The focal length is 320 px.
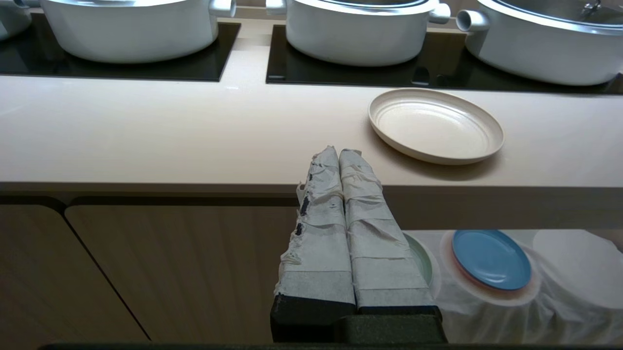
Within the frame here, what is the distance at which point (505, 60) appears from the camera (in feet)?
2.150

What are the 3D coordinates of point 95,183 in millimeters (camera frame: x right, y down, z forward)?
(-255, 4, 367)

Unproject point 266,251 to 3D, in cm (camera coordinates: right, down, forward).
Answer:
(-6.7, 10.3, 45.6)

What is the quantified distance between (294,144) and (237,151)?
78 mm

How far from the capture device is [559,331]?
0.763m

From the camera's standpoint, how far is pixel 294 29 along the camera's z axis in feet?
2.199

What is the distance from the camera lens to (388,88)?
0.597 metres

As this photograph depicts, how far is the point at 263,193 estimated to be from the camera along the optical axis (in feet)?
1.260

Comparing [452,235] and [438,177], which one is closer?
[438,177]

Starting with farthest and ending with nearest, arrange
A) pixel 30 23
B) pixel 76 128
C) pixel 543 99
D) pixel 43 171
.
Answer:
pixel 30 23, pixel 543 99, pixel 76 128, pixel 43 171

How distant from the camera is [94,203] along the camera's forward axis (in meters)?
0.389

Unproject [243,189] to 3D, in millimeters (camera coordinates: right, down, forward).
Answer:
(-84, 11, 379)

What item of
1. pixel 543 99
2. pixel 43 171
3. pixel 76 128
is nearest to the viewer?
pixel 43 171

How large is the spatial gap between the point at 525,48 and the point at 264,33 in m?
0.574

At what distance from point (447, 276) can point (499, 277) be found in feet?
0.422

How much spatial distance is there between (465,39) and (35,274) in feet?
3.407

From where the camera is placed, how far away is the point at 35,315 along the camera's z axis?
0.576 m

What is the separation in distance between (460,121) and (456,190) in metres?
0.164

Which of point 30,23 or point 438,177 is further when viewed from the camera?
point 30,23

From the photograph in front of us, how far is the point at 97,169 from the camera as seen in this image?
0.381m

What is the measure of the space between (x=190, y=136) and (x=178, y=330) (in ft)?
1.424

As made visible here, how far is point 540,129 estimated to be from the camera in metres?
0.519

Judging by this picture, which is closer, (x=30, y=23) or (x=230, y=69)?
(x=230, y=69)
